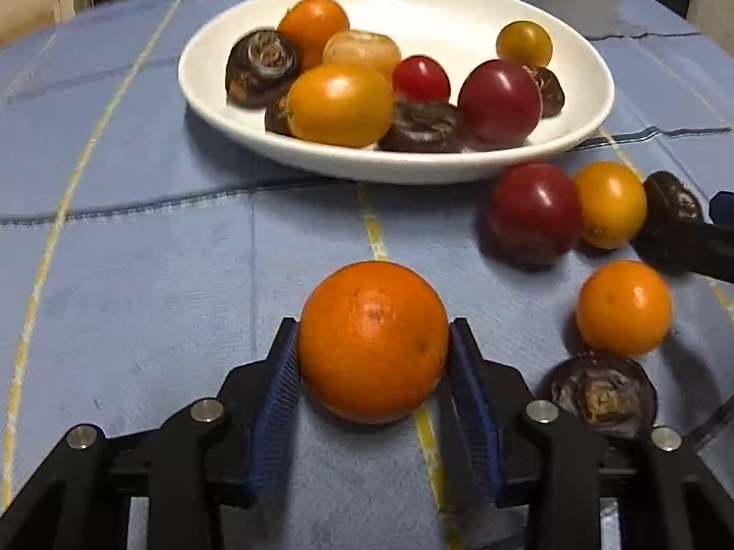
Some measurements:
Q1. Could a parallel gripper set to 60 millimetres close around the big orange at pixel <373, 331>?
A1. Yes.

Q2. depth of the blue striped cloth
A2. 168 millimetres.

